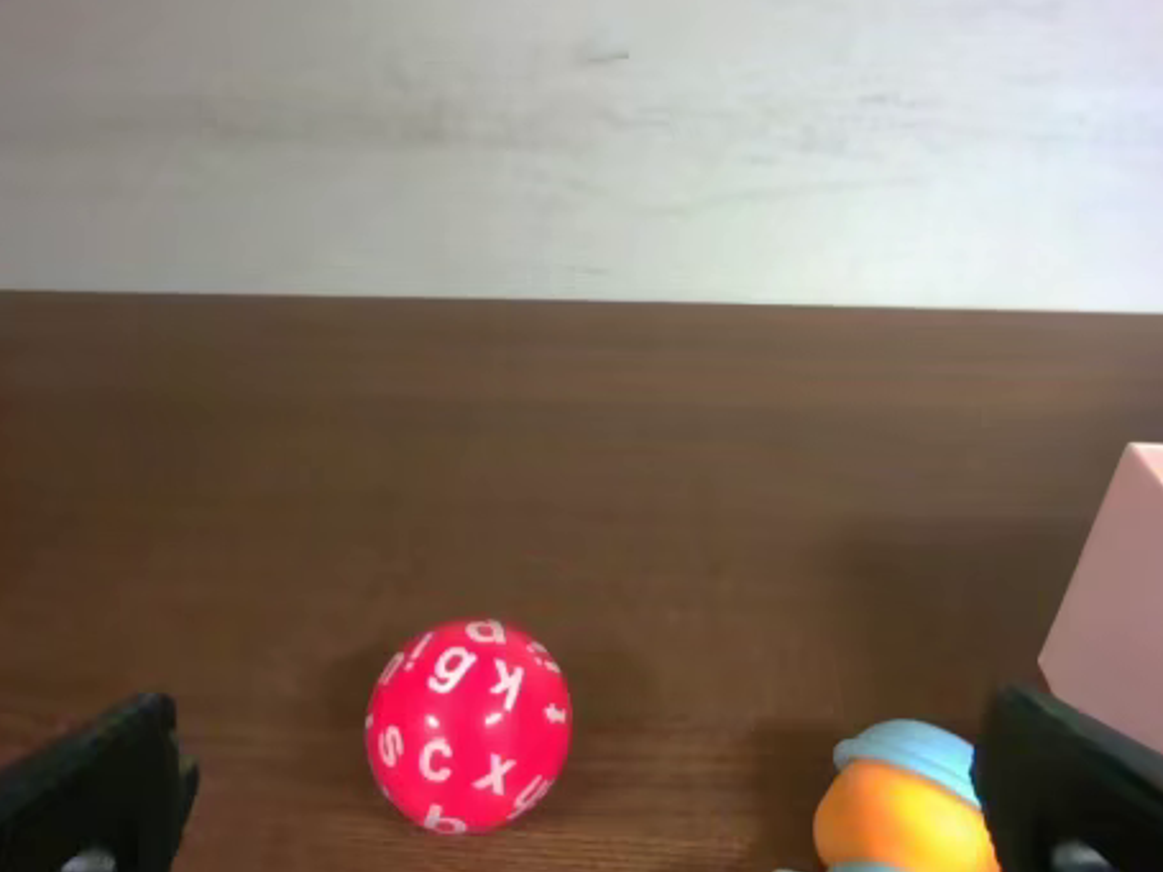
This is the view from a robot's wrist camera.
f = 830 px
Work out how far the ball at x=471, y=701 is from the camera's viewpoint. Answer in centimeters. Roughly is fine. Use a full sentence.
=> The camera sees the ball at x=471, y=701 at a depth of 24 centimeters.
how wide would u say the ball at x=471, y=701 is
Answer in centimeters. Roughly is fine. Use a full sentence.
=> A grasp on the ball at x=471, y=701 requires a jaw opening of about 6 centimeters.
